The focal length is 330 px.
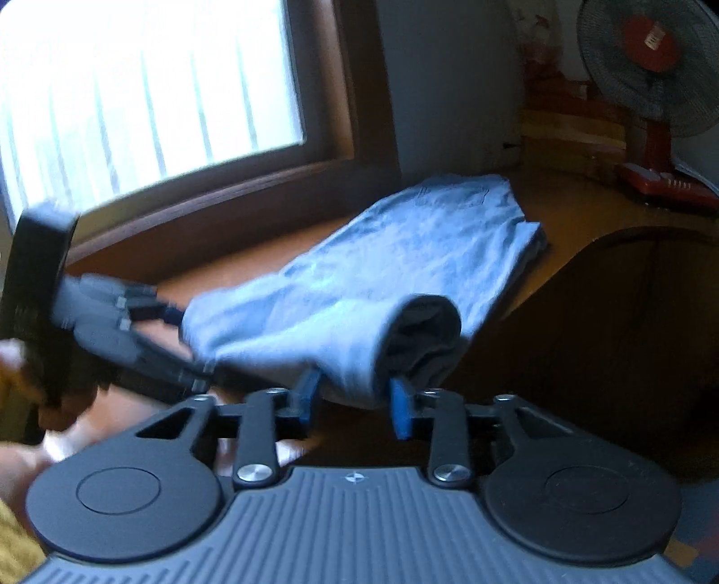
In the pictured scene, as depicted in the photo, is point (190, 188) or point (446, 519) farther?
point (190, 188)

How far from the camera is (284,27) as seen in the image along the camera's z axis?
54.8cm

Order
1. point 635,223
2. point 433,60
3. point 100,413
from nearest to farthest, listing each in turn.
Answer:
point 100,413, point 635,223, point 433,60

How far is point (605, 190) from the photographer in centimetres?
69.9

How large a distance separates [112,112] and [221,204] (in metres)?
0.31

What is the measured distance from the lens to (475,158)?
931 mm

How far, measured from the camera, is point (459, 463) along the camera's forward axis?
0.215 feet

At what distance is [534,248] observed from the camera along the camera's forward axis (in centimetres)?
35.9

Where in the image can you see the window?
[148,90]

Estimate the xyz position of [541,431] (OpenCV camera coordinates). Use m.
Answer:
(0.048, 0.034, 0.078)

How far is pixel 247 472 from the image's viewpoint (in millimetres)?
61

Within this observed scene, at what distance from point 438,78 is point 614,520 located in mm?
992

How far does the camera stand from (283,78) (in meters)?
0.61

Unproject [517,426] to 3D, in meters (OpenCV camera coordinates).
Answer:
(0.039, 0.031, 0.077)

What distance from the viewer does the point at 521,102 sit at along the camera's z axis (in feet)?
3.30

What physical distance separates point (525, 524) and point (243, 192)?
0.61 meters

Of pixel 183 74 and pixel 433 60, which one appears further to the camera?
pixel 433 60

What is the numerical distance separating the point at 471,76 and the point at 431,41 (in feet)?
0.64
